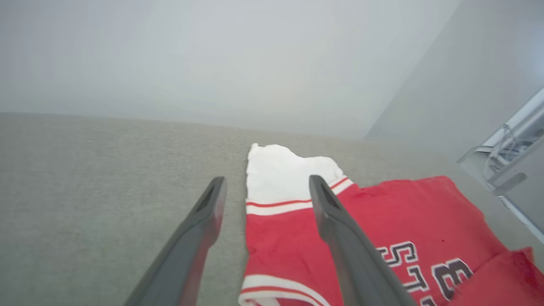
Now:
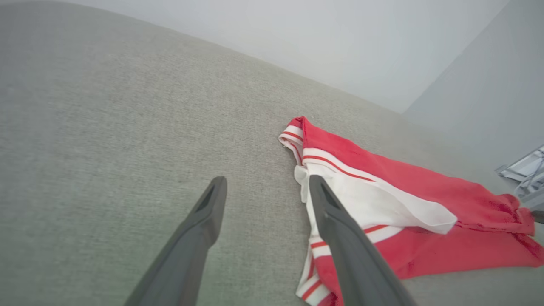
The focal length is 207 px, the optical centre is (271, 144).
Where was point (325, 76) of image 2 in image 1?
[284, 115]
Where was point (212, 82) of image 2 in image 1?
[134, 219]
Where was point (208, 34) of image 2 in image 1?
[141, 100]
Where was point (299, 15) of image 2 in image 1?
[242, 63]
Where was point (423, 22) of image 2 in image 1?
[372, 46]
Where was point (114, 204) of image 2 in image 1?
out of view
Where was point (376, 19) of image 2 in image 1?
[325, 53]
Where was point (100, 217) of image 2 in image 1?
out of view
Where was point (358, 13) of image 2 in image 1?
[305, 50]
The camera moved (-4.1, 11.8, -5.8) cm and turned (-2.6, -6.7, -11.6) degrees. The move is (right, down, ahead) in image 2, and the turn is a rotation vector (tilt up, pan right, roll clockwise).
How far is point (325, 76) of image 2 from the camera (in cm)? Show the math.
In image 1: (284, 115)
Lens distortion: small
Without the rotation = (284, 115) rotated by (2.6, 6.7, 11.6) degrees = (315, 111)
Shift in y = 111 − 76 = 35 px
Pixels from centre = 111 − 144 = -33 px
Depth = (focal length × move down − pixels from centre × move ahead) ÷ shift = (207 × 11.8 − (-33) × (-5.8)) ÷ 35 = (2442.6 − 191.4) ÷ 35 = 2251.2 ÷ 35 = 64.3 cm
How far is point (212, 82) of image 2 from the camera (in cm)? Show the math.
In image 1: (134, 219)
Lens distortion: small
Without the rotation = (134, 219) rotated by (2.6, 6.7, 11.6) degrees = (158, 180)
Shift in y = 180 − 82 = 98 px
Pixels from centre = 180 − 144 = 36 px
Depth = (focal length × move down − pixels from centre × move ahead) ÷ shift = (207 × 11.8 − 36 × (-5.8)) ÷ 98 = (2442.6 − (-208.8)) ÷ 98 = 2651.4 ÷ 98 = 27.1 cm
